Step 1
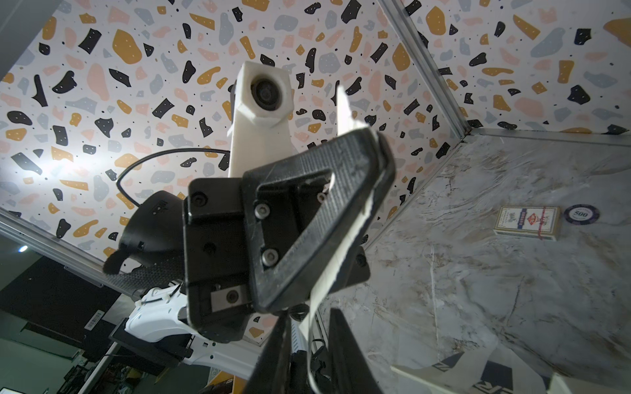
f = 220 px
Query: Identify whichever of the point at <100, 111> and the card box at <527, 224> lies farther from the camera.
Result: the point at <100, 111>
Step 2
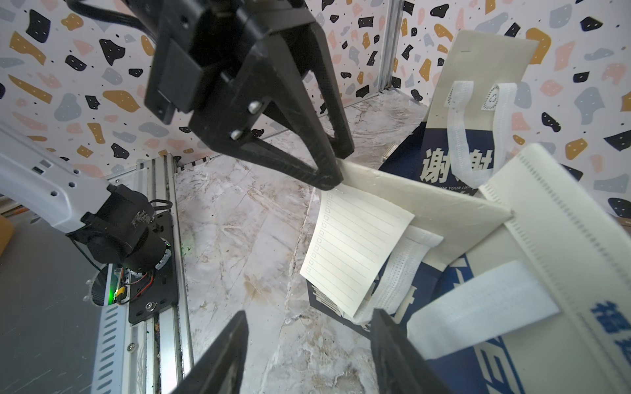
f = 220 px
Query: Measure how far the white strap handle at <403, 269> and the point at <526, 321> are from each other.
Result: roughly 0.095 meters
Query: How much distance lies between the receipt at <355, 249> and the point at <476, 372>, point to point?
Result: roughly 0.111 meters
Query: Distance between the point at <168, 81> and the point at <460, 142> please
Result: roughly 0.325 meters
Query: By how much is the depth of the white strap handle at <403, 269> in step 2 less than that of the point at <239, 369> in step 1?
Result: 0.256 meters
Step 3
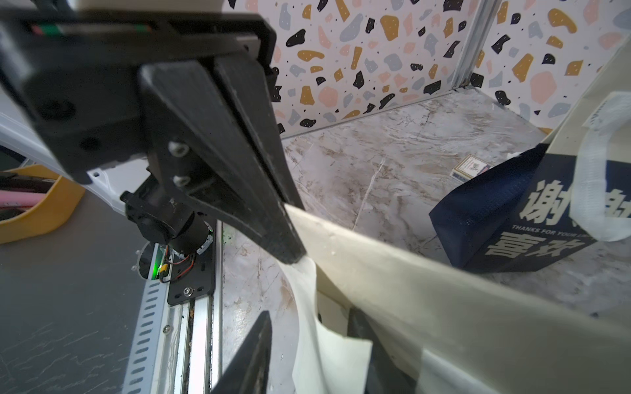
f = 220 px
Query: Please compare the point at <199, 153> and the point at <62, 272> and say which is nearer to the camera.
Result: the point at <199, 153>
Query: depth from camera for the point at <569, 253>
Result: roughly 0.268 meters
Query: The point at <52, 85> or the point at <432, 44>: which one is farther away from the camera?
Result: the point at <432, 44>
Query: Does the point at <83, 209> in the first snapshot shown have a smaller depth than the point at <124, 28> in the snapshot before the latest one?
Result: nope
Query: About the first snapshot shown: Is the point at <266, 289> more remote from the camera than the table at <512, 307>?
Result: nope
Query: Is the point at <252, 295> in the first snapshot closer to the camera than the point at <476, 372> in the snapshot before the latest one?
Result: yep
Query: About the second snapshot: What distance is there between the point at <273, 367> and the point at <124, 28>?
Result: roughly 0.629 meters
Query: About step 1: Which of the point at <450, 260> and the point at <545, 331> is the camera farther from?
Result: the point at <450, 260>
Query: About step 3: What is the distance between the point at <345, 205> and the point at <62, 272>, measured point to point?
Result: roughly 0.530 meters
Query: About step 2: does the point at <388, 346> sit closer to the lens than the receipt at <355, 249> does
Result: yep
